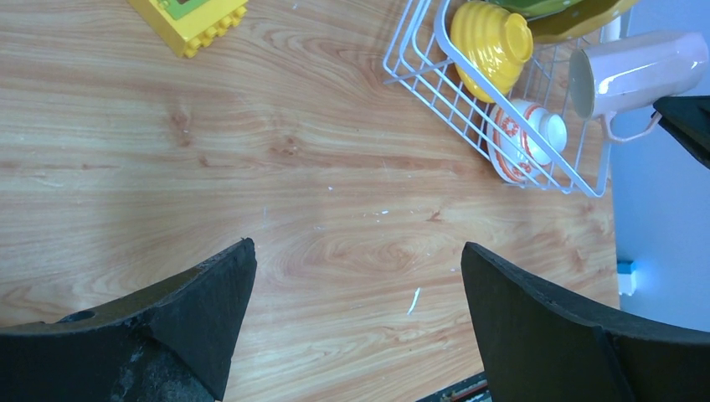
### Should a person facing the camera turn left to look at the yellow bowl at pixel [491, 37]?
yes

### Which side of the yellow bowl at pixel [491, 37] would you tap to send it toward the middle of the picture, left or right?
right

